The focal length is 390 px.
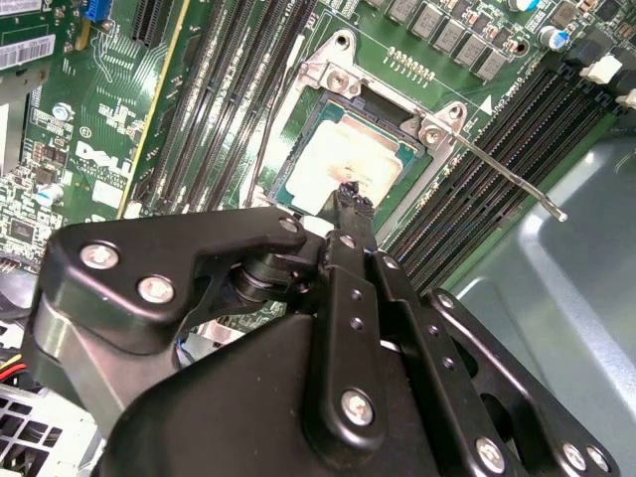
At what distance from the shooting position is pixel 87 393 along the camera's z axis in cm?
6.6

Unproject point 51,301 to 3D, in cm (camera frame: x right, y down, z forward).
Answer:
(-4.6, 1.1, 6.7)

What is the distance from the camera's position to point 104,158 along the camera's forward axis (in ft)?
0.60

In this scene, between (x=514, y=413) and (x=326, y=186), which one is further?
(x=326, y=186)

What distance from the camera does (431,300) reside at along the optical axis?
120 mm

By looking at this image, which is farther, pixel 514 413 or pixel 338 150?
pixel 338 150

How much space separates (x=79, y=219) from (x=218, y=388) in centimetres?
18.0

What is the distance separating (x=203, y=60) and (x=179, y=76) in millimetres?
15

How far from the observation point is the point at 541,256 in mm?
180

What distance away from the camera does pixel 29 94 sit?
0.17m

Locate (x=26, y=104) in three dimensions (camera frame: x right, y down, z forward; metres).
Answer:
(-0.126, -0.057, 0.169)

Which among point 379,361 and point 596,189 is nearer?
point 379,361

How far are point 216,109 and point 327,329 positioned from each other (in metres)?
0.12

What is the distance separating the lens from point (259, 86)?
0.530 feet

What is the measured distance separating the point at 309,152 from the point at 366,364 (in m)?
0.12

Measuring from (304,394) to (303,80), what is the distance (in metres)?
0.13

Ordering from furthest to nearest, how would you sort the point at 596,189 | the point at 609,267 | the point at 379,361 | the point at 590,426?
1. the point at 596,189
2. the point at 609,267
3. the point at 590,426
4. the point at 379,361

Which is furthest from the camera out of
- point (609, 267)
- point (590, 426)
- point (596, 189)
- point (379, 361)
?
point (596, 189)

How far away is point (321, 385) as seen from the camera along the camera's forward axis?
2.55 inches

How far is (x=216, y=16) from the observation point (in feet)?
0.48

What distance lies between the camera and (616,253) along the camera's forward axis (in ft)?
0.49

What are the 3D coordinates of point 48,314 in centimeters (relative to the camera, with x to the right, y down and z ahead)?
(-4.7, 1.4, 6.8)

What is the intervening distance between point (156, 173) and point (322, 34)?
0.313 feet
